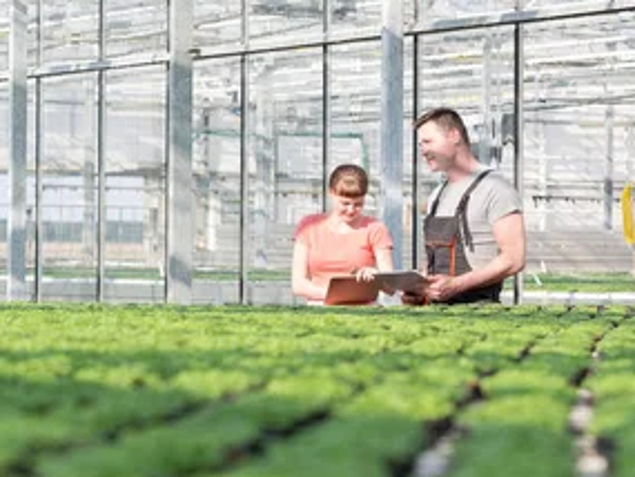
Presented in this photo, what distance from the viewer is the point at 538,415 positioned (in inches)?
191

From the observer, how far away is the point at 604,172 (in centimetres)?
4503

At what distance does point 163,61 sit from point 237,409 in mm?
12889

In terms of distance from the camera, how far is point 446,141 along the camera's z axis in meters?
8.97

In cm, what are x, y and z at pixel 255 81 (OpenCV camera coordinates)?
(-136, -342, 3508)

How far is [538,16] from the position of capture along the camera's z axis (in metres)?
14.0

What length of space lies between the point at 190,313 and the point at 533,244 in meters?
27.9

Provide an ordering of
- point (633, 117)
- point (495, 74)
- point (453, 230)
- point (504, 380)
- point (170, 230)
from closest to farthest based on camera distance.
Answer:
point (504, 380) → point (453, 230) → point (170, 230) → point (495, 74) → point (633, 117)

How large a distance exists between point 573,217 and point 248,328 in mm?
36855

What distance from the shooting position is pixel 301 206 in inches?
1478

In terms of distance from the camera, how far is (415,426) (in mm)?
4581

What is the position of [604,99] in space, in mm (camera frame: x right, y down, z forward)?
(6511, -3157, 37016)

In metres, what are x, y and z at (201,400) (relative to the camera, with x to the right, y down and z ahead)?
(-0.38, 0.53, 5.20)

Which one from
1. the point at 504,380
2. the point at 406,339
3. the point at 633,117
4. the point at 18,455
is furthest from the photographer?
the point at 633,117

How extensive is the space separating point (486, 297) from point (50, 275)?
11.7 meters

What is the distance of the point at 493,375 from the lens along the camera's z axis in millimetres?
6194

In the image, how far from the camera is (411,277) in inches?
340

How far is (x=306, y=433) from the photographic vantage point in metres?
4.42

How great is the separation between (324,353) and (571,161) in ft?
128

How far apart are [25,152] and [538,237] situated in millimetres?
21465

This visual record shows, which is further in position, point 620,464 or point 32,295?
point 32,295

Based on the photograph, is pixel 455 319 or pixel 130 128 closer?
pixel 455 319

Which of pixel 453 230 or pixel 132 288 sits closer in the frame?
pixel 453 230
